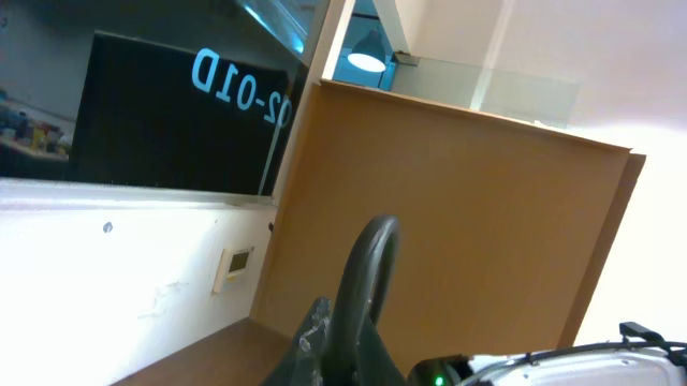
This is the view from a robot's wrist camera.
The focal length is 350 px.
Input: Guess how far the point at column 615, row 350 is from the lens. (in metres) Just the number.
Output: 0.342
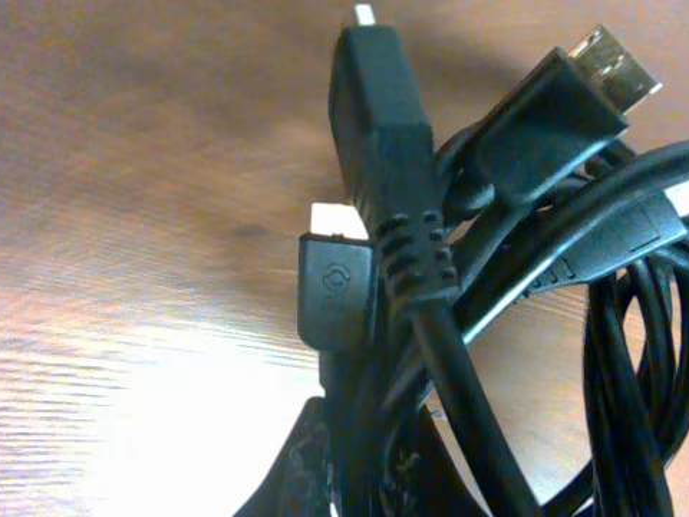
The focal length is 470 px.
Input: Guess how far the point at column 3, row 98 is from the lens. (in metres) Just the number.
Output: 0.092
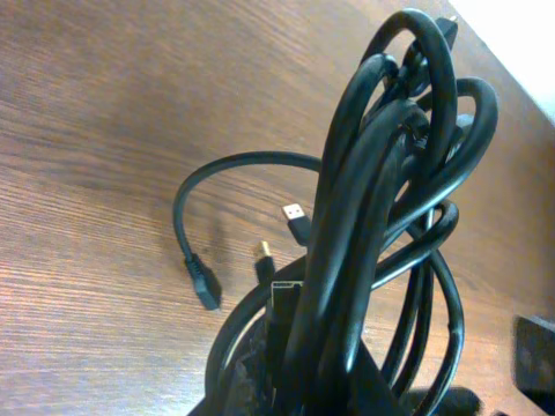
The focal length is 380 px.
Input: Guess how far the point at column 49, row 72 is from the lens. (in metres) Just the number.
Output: 0.242
